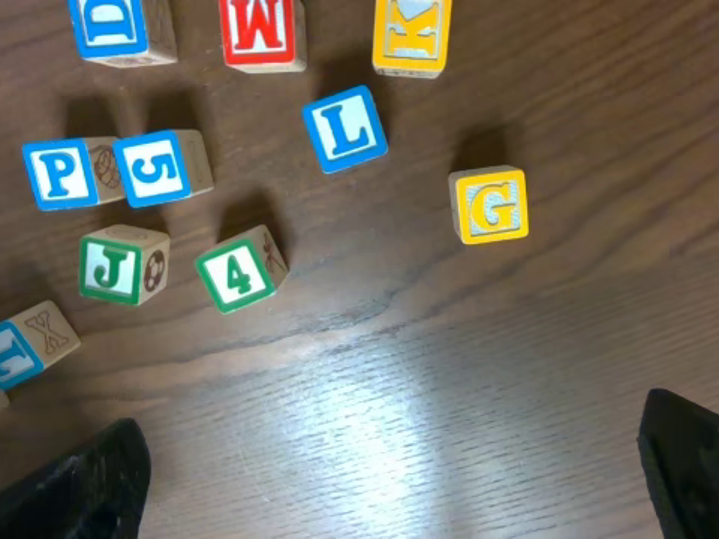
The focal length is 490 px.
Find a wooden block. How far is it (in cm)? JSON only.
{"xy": [24, 345], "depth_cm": 24.0}
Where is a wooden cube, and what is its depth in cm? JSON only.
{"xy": [123, 256], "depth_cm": 22.7}
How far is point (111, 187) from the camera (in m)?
0.23
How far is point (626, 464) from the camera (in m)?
0.28
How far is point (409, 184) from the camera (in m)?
0.24
